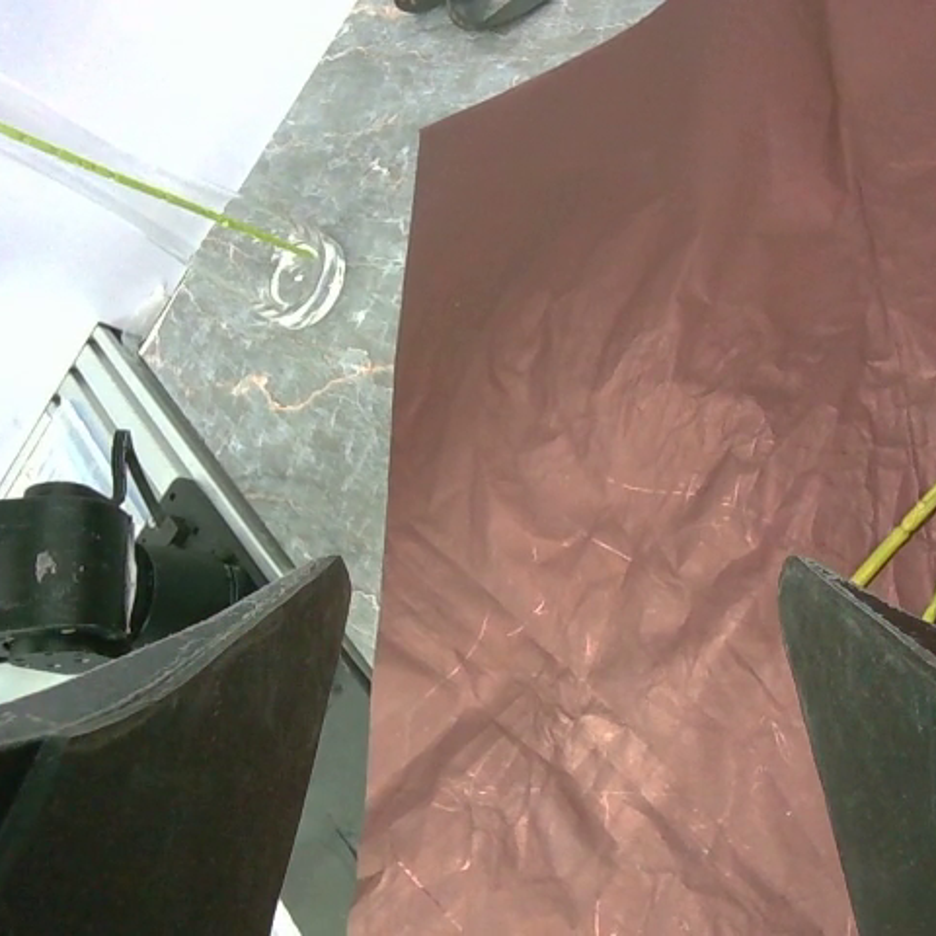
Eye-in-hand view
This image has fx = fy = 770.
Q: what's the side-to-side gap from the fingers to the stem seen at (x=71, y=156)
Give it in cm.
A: Looks like 26.0 cm left.
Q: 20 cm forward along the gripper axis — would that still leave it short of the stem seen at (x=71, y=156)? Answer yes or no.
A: Yes.
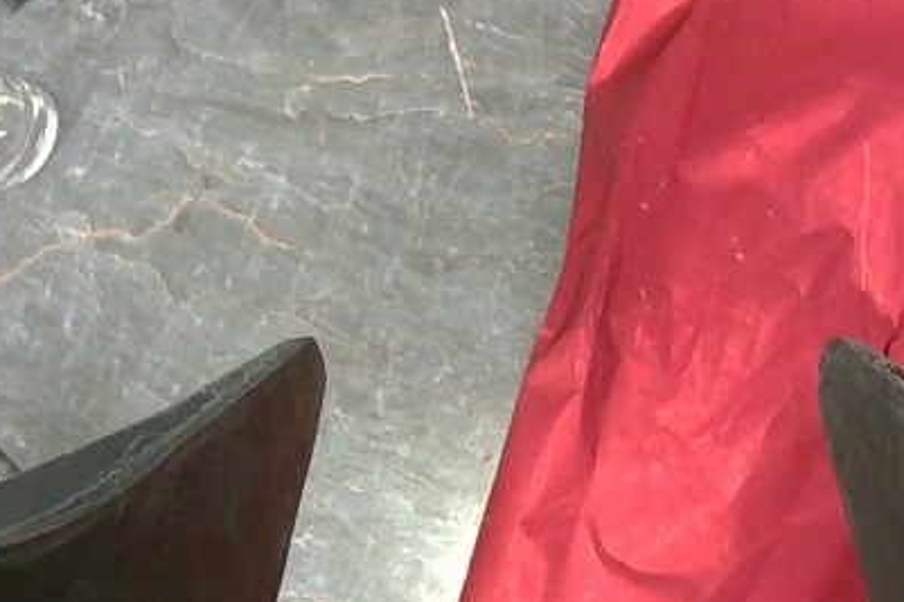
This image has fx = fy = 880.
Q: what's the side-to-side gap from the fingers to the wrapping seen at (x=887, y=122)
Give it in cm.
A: Looks like 12.1 cm right.
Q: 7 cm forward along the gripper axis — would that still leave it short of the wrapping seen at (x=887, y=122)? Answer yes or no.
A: Yes.
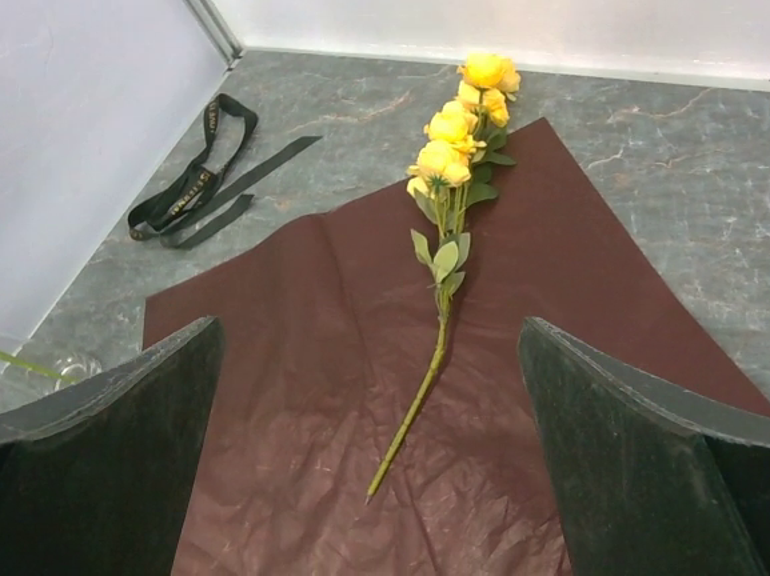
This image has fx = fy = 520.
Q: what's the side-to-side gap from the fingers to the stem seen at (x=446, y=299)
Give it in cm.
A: Looks like 6.9 cm right.
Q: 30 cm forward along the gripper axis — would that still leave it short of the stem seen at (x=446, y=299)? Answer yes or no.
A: No.
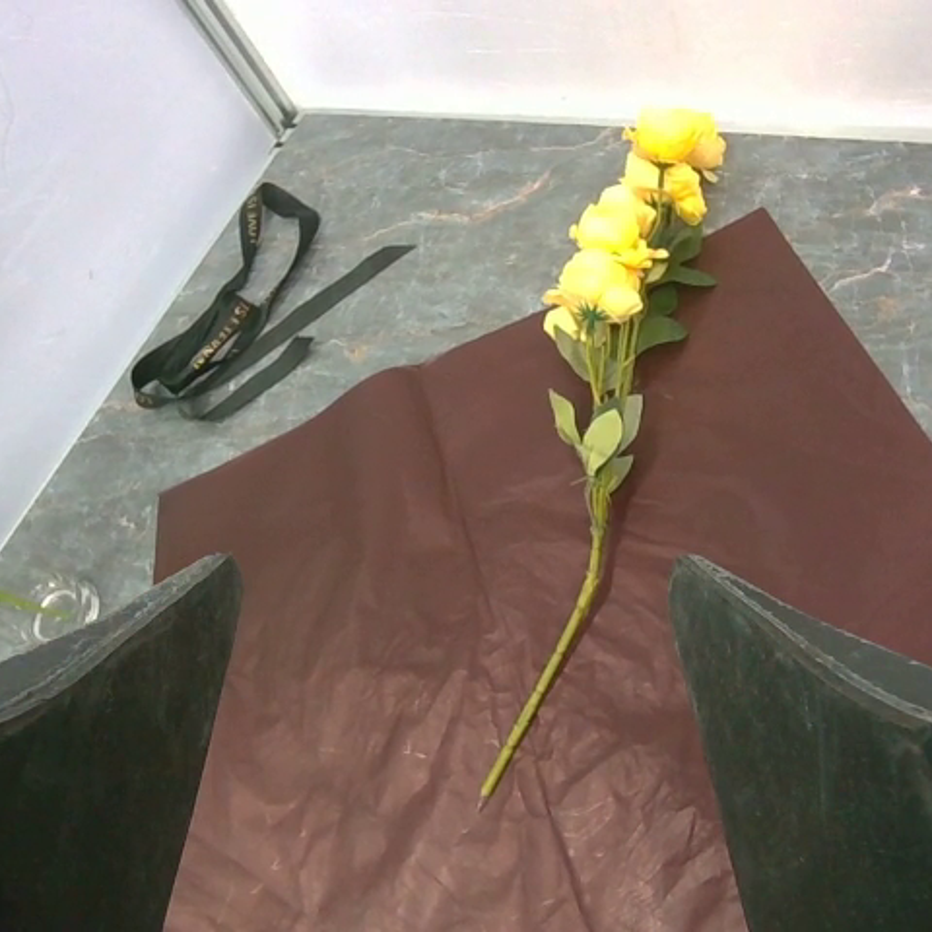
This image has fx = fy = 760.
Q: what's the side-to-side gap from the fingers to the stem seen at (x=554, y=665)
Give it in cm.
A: Looks like 5.6 cm right.
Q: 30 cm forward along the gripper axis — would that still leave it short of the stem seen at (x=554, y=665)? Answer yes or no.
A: No.
